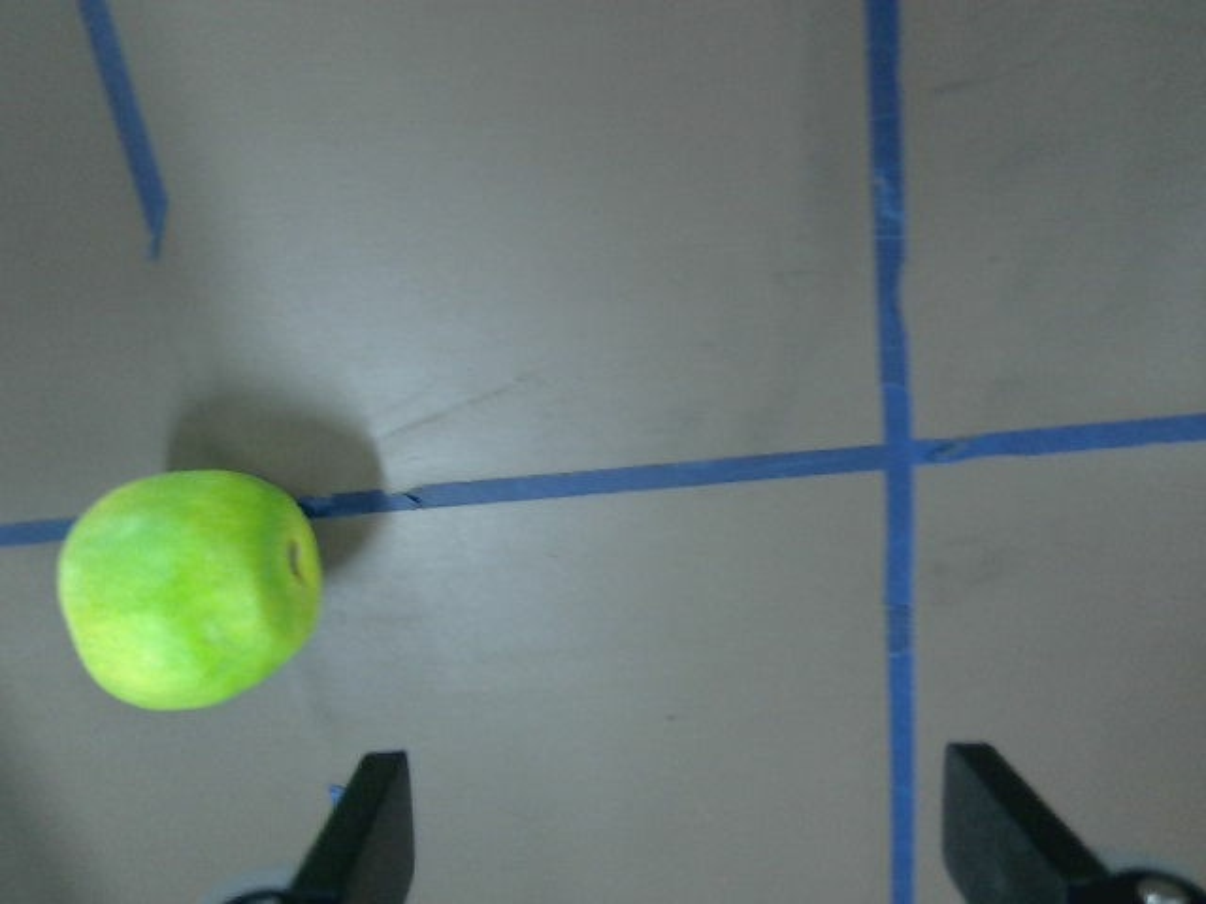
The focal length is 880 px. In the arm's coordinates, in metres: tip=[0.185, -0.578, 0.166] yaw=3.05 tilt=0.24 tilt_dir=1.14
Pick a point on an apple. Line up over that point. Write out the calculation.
Apple: pixel (191, 573)
Where the gripper would land: (679, 466)
Gap right in the picture ~ -0.154 m
Gap up in the picture ~ -0.016 m
Picture right, in the arm's axes = (cos(yaw), sin(yaw)) = (cos(3.05), sin(3.05)) = (-0.996, 0.091)
Picture up, in the arm's axes = (-sin(yaw), cos(yaw)) = (-0.091, -0.996)
Move = gap right * picture right + gap up * picture up = -0.154 * (-0.996, 0.091) + (-0.016) * (-0.091, -0.996) = (0.155, 0.002) m
New position = tip + move = (0.185, -0.578) + (0.155, 0.002) = (0.340, -0.576) m
Length of the move = sqrt(0.155**2 + 0.002**2) = 0.155 m
Lined up to begin with (within 0.02 m)? 0.155 >= 0.02, so no
